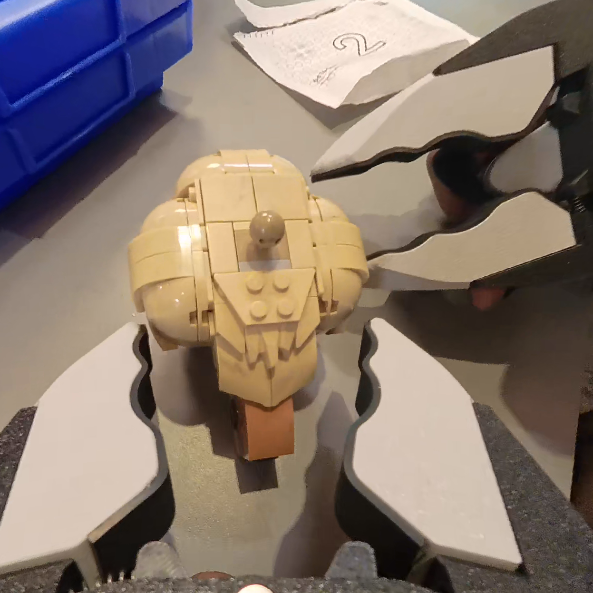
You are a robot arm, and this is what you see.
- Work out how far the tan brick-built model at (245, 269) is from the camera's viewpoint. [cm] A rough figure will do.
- 11 cm
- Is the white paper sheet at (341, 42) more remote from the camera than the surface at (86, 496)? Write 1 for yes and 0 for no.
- 1
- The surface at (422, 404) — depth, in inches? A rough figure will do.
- 3 in
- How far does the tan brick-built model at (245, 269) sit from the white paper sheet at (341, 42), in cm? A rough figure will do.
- 31 cm
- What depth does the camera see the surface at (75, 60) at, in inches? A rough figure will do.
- 7 in
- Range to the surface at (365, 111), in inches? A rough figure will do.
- 12 in
